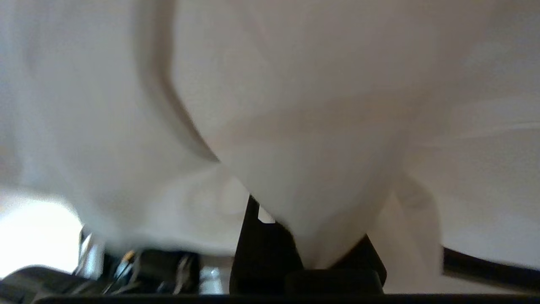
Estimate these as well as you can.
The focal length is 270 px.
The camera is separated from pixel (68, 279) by 448 millimetres.
